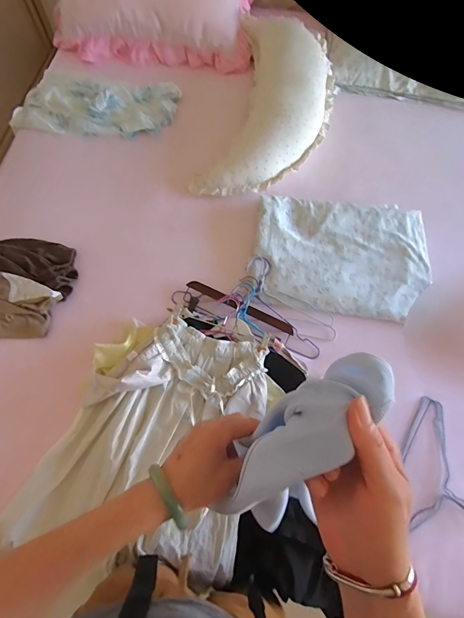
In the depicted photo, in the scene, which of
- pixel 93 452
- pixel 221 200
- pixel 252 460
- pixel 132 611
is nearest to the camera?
pixel 252 460

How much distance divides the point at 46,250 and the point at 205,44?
918 millimetres

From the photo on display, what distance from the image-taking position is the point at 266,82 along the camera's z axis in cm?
118.3

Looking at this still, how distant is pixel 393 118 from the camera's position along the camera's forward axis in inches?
49.69

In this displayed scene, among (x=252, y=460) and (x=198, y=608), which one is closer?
(x=252, y=460)

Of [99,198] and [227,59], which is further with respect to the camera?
[227,59]

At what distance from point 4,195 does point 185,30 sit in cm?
84.4

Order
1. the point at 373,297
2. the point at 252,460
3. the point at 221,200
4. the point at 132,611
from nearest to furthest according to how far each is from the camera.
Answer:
the point at 252,460 → the point at 132,611 → the point at 373,297 → the point at 221,200

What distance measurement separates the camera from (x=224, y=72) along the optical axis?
4.225 ft

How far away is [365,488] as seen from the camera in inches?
8.86

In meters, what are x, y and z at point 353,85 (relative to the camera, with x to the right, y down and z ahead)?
(0.446, -0.824, 1.286)

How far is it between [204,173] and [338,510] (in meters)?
0.98

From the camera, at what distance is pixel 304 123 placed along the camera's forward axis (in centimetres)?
103.4

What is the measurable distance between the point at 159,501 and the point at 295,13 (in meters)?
1.64

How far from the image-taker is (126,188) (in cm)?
112.2

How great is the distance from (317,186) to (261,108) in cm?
31.1

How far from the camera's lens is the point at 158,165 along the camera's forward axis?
113.6cm

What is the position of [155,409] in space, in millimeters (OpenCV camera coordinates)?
(-173, 228, 789)

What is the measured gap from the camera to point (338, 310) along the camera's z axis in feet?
3.04

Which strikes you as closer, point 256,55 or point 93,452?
point 93,452

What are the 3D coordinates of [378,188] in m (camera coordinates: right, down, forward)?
(0.516, -0.425, 1.226)

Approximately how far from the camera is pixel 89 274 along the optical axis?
989mm

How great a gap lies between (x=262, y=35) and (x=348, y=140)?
1.656 feet
